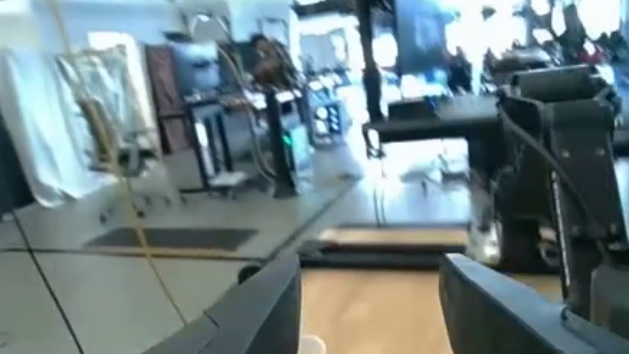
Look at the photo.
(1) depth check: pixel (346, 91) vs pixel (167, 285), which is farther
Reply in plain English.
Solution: Given pixel (346, 91) and pixel (167, 285), the farther one from the lens is pixel (346, 91).
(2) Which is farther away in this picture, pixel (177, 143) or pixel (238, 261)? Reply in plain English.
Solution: From the camera's viewpoint, the farther of pixel (177, 143) and pixel (238, 261) is pixel (177, 143).
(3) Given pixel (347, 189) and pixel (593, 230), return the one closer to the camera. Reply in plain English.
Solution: Of pixel (347, 189) and pixel (593, 230), the camera is closer to pixel (593, 230).
